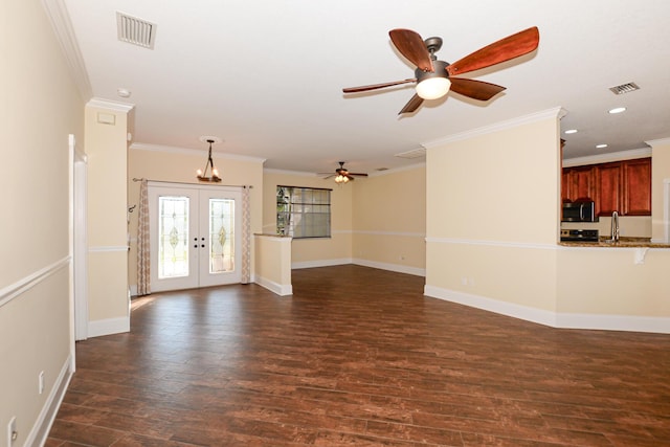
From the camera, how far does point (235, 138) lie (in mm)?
5434

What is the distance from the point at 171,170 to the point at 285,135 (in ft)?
8.71

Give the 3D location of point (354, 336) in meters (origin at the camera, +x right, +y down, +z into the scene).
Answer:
(0.24, 1.38, 3.77)

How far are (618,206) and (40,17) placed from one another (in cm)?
846

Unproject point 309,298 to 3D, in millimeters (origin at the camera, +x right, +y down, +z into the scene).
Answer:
(-463, 1360, 5590)

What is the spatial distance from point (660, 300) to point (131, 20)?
638 centimetres

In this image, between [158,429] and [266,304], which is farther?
[266,304]

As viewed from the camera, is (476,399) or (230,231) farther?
(230,231)

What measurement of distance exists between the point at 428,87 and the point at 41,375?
3.32 m

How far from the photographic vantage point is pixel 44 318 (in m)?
2.15

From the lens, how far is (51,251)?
2.29m

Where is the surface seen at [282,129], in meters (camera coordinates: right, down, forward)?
(-0.83, -1.48, 4.88)

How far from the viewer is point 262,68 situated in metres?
2.95

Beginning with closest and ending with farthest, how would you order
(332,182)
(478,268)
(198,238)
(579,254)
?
(579,254) → (478,268) → (198,238) → (332,182)

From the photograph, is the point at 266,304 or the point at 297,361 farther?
the point at 266,304

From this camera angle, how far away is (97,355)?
10.6 ft

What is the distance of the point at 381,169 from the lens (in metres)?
8.73

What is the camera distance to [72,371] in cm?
287

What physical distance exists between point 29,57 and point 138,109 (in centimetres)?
237

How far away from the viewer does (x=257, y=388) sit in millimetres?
2586

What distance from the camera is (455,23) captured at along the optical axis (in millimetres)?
2309

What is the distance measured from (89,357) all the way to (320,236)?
22.8 ft

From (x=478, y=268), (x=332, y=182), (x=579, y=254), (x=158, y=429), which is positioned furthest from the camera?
(x=332, y=182)
